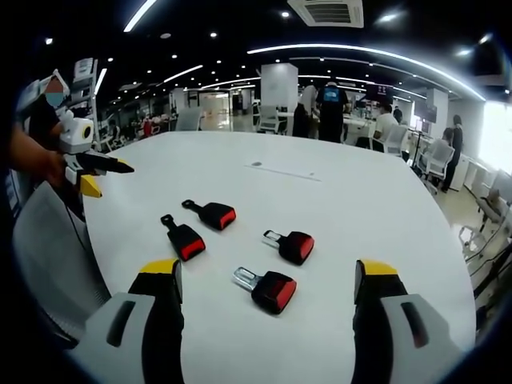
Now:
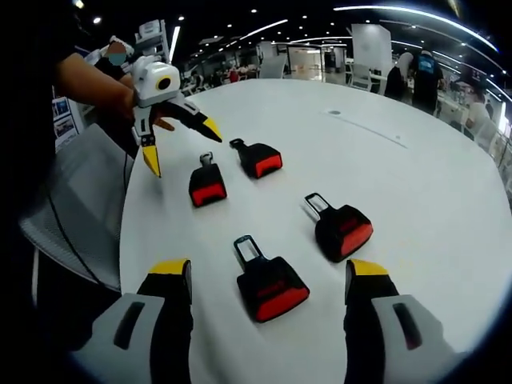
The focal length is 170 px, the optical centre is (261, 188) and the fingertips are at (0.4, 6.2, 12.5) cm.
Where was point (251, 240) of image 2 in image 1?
[244, 269]
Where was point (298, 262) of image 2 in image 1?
[280, 270]
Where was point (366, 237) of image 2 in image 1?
[311, 245]
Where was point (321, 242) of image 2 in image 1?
[286, 257]
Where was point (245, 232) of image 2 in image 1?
[237, 266]
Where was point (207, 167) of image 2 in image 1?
[179, 228]
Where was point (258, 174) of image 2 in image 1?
[221, 227]
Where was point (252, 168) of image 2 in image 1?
[217, 223]
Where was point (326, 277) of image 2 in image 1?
[298, 274]
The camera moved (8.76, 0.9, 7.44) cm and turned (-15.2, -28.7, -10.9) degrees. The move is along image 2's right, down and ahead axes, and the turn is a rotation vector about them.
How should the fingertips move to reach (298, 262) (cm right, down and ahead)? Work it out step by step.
In image 1: (280, 270)
Lens distortion: too large to triangulate
Depth ≈ 15.3 cm
Right of the camera ≈ 3.7 cm
Down from the camera ≈ 7.4 cm
Offset = (right, down, depth) - fingertips = (3.7, 7.4, 15.3) - (0.4, 6.2, 12.5) = (3.3, 1.2, 2.8) cm
Would the fingertips close on that exact spot? no
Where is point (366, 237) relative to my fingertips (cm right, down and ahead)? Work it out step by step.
In image 1: (311, 245)
Lens distortion: too large to triangulate
Depth ≈ 13.8 cm
Right of the camera ≈ 10.3 cm
Down from the camera ≈ 4.8 cm
Offset = (right, down, depth) - fingertips = (10.3, 4.8, 13.8) - (0.4, 6.2, 12.5) = (9.9, -1.4, 1.3) cm
Would the fingertips close on that exact spot? no
